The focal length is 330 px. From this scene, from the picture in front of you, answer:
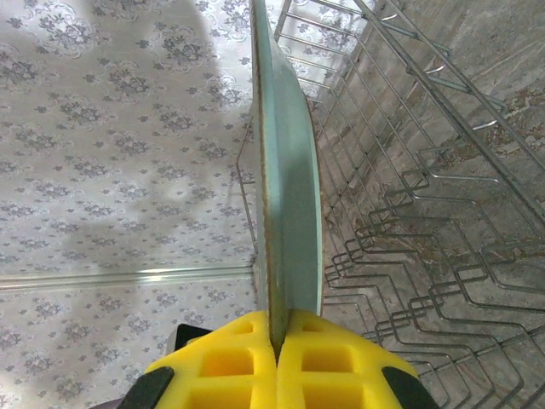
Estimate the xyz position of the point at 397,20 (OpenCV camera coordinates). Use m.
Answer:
(0.143, -0.213, 0.380)

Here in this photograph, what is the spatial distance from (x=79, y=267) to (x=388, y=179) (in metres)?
0.741

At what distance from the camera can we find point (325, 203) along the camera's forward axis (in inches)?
20.98

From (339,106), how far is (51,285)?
30.23 inches

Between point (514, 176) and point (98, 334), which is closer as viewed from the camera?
point (514, 176)

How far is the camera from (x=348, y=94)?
47.4 cm

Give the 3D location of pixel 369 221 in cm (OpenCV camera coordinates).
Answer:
(12.3, 2.2, 42.8)

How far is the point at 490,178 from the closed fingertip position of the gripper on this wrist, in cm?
25.6

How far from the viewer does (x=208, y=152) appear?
57.4 cm

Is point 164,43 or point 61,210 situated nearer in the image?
point 164,43

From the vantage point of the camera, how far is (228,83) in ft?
1.561

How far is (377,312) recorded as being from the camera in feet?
1.350

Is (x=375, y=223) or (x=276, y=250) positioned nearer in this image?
(x=276, y=250)

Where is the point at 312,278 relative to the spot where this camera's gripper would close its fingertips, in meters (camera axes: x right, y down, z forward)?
(0.011, -0.012, 0.012)

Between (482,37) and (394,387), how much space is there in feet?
1.070

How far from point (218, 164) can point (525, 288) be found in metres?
0.478

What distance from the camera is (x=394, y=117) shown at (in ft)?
1.258

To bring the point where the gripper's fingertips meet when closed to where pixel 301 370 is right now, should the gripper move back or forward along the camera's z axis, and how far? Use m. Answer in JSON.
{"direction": "back", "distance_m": 0.030}

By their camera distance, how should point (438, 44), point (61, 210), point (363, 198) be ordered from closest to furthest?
point (438, 44) → point (363, 198) → point (61, 210)

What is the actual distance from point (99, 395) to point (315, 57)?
30.33 inches

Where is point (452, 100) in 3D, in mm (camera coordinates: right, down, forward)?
(169, -98, 311)

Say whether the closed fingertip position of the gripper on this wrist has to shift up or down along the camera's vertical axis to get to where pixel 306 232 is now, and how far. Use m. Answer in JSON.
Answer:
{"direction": "up", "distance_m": 0.027}

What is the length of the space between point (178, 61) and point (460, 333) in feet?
1.459

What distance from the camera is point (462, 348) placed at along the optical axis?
29.8 centimetres

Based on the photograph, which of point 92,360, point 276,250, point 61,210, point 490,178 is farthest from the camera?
point 92,360

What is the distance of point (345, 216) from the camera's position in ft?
1.576

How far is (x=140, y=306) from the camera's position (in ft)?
2.674
